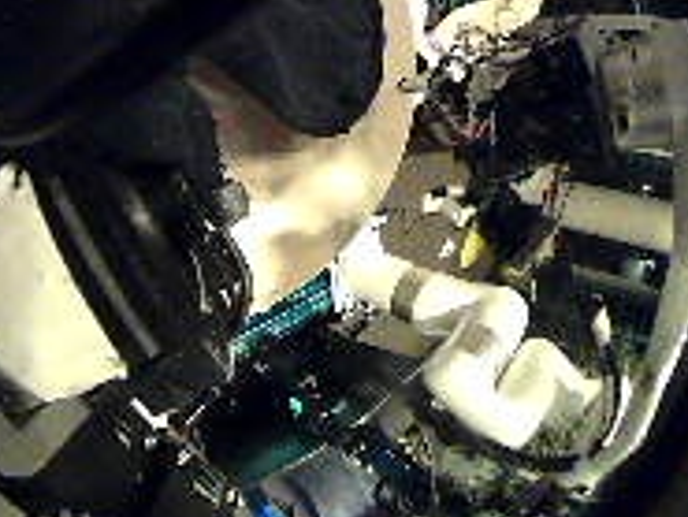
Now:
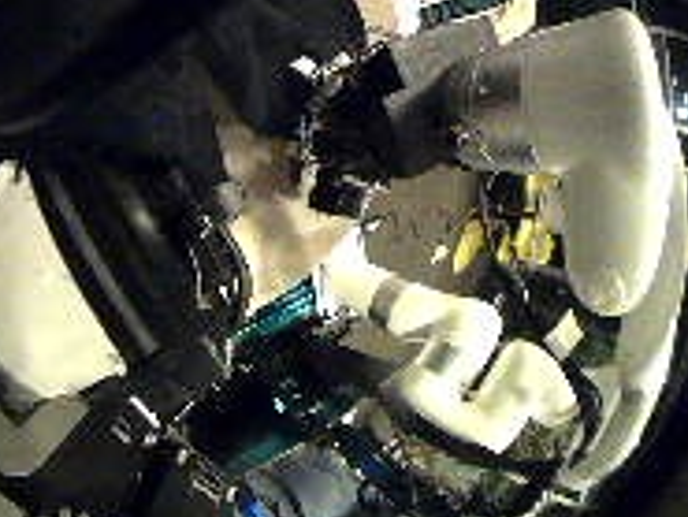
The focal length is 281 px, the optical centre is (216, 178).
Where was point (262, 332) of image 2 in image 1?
[276, 329]
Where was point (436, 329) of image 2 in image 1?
[461, 321]
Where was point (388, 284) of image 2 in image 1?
[411, 274]
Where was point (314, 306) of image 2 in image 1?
[331, 301]
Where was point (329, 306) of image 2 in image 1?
[347, 300]
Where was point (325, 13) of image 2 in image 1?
out of view
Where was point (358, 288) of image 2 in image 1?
[378, 280]
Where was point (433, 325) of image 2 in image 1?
[457, 318]
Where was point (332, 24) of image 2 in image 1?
[345, 5]
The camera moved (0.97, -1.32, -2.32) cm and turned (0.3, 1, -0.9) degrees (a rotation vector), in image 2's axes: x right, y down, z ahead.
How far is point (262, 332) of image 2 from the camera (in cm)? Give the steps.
In image 1: (276, 329)
Lens distortion: too large to triangulate
Depth ~ 48.4 cm
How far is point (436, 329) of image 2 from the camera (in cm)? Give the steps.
In image 1: (461, 321)
Lens distortion: too large to triangulate
Depth ~ 29.0 cm
